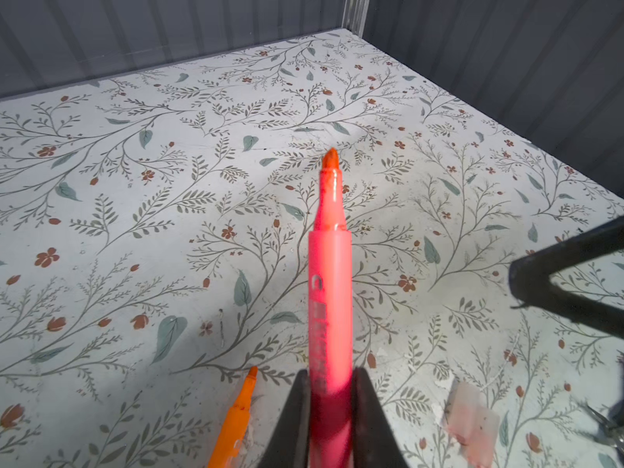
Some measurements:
[request] Calculate the distance from the surface at 347,411 to the pink-red pen @ 330,284.
[reply] 0.035 m
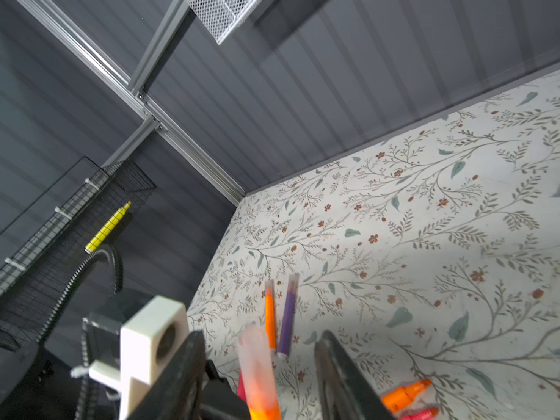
[request] Calculate the distance from the surface at 238,49 to the surface at 224,207.
[reply] 0.486 m
